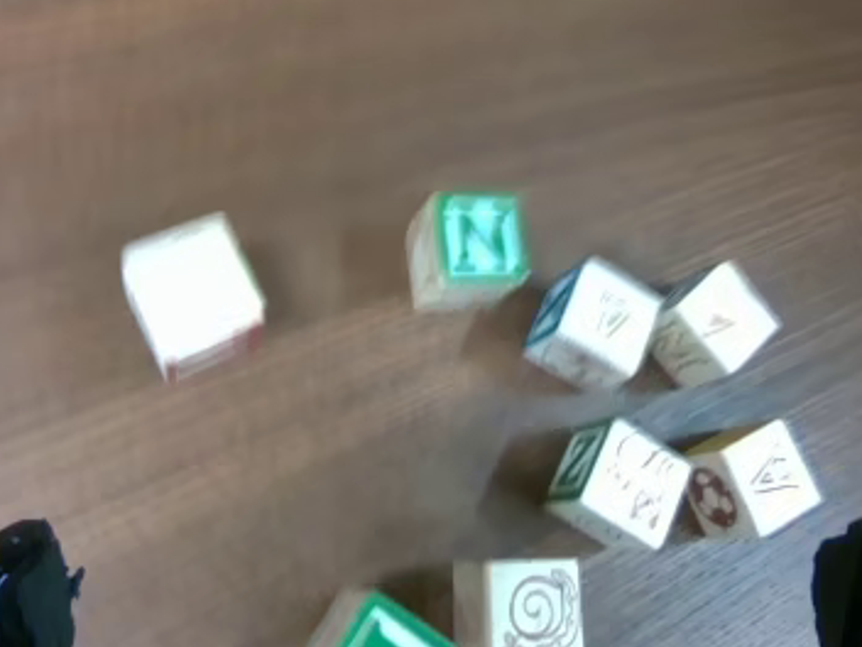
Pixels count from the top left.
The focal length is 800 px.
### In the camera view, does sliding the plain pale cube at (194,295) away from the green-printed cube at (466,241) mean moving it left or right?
left

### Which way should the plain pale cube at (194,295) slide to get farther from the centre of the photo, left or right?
left

